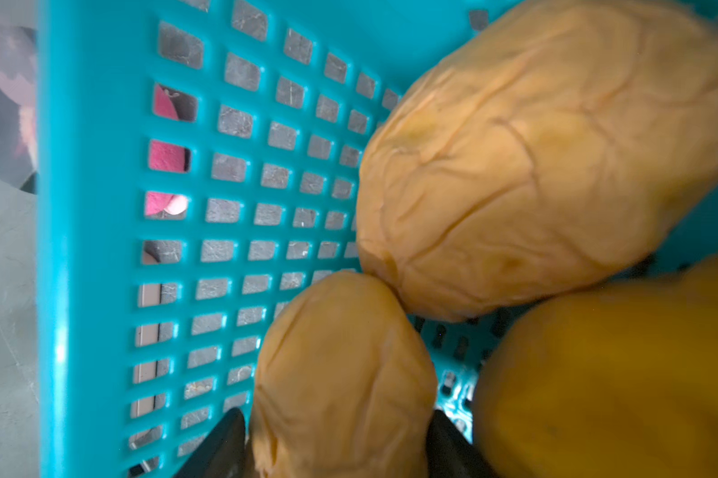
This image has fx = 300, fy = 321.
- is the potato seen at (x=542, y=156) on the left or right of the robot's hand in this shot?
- Right
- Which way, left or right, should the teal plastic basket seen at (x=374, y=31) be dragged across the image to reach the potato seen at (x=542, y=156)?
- Right
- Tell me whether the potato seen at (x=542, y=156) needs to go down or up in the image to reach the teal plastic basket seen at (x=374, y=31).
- Up
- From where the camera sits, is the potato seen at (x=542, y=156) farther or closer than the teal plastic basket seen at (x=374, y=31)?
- Closer
